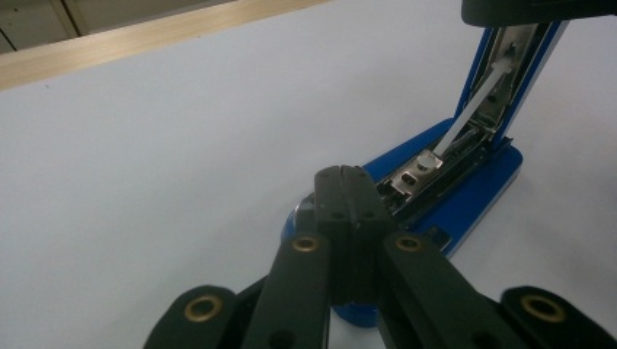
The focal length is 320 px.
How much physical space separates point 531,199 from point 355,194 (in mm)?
125

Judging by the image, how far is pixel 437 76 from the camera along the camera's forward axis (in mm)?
240

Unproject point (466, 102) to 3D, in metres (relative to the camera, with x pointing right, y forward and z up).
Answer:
(0.069, 0.138, 0.032)

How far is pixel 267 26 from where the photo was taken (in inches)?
10.90

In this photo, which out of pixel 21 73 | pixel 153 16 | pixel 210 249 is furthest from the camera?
pixel 153 16

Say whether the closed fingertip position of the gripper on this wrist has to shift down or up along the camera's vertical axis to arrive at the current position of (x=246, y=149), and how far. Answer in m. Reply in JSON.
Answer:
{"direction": "up", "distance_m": 0.022}

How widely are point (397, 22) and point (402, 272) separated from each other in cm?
29.9

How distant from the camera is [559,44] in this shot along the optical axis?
0.958ft

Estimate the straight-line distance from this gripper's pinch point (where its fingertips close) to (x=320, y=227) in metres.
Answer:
0.033

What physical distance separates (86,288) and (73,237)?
26 millimetres

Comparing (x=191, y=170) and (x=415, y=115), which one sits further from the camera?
(x=415, y=115)

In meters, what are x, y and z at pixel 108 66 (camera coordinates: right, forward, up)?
(-0.141, 0.220, 0.077)

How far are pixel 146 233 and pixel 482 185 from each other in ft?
0.515

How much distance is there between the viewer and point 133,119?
184 millimetres

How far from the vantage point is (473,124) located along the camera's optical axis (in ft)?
0.489

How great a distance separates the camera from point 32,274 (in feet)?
0.399

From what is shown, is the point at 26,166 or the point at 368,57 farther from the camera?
the point at 368,57

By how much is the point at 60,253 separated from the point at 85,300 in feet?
0.085

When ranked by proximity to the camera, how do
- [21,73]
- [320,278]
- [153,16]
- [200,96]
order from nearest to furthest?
[320,278], [200,96], [21,73], [153,16]

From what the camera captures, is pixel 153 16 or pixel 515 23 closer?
pixel 515 23

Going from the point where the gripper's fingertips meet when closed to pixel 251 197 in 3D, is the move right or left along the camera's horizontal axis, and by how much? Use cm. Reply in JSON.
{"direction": "left", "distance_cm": 3.8}

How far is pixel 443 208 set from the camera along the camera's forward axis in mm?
139

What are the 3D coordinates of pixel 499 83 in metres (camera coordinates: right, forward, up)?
(0.072, 0.119, 0.035)

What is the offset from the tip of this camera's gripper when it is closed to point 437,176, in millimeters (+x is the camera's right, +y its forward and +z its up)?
(41, 10, 7)

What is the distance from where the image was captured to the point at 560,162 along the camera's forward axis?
0.184 m

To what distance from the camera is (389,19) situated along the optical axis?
0.305 m

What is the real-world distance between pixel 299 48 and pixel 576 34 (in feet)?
0.921
